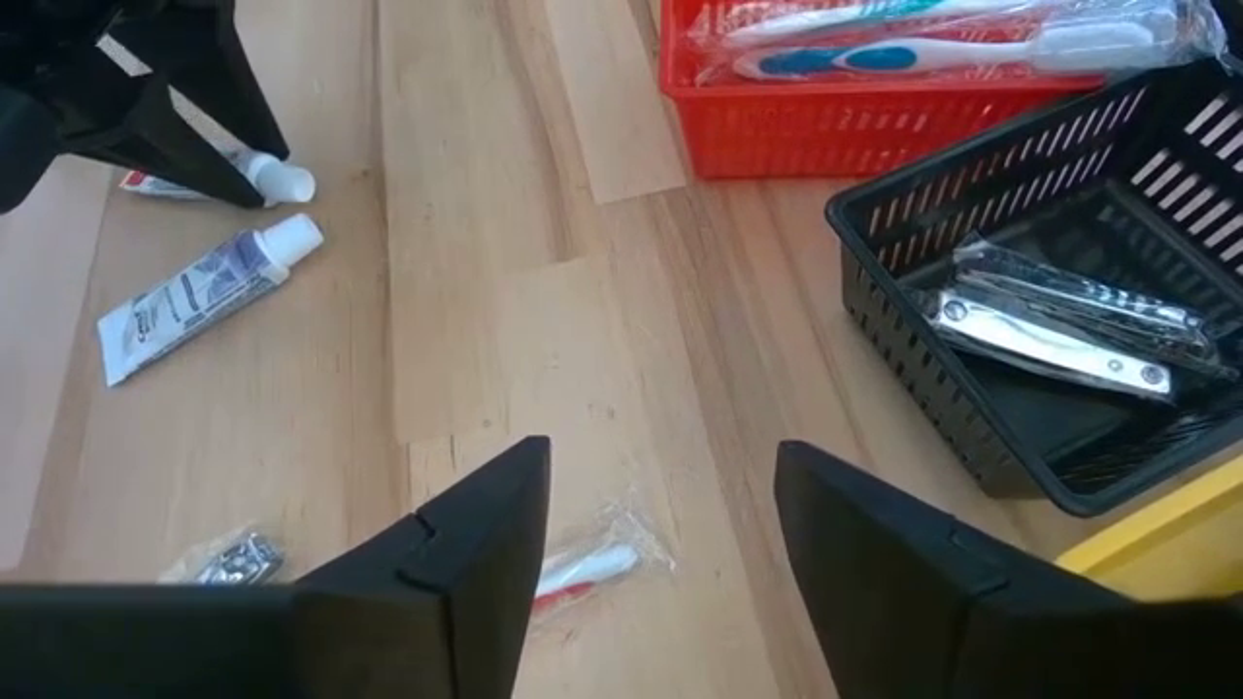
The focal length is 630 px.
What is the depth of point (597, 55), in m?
0.32
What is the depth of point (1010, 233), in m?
0.25
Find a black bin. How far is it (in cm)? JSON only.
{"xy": [1098, 185], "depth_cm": 25.2}
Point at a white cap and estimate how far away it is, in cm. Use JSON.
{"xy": [292, 239], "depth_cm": 26.1}
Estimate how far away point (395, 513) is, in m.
0.22
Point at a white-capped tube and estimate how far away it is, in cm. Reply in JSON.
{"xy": [152, 323], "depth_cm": 25.6}
